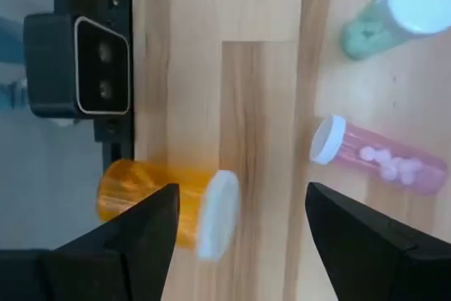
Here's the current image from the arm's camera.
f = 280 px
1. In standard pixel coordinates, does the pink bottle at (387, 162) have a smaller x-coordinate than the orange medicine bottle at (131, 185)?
no
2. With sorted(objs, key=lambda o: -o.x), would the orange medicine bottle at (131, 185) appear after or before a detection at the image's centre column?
after
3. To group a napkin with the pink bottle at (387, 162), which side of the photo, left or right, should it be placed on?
right
